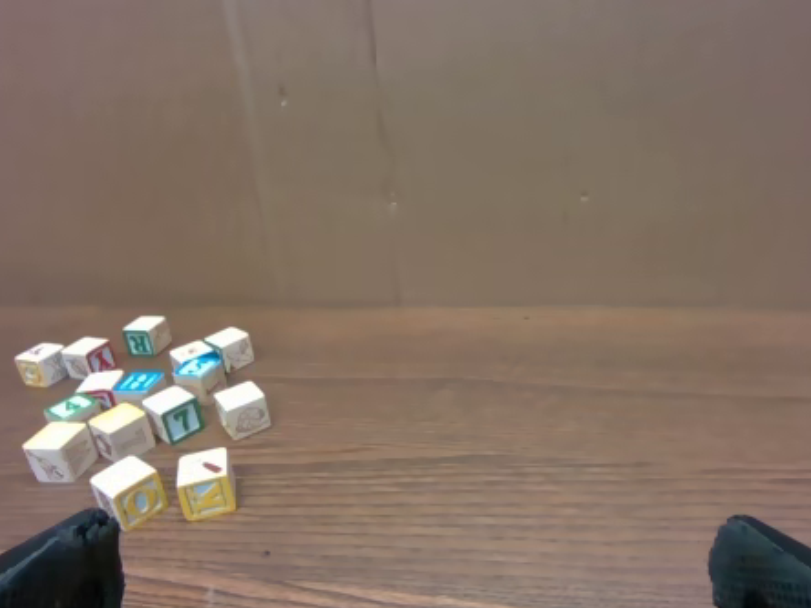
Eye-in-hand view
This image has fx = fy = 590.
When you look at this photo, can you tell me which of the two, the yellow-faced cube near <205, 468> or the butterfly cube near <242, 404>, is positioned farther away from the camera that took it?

butterfly cube

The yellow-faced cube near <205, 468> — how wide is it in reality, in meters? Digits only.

0.033

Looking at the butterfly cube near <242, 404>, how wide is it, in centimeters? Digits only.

3.2

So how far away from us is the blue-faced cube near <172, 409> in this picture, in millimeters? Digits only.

439

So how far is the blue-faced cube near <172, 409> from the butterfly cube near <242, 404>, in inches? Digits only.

2.0

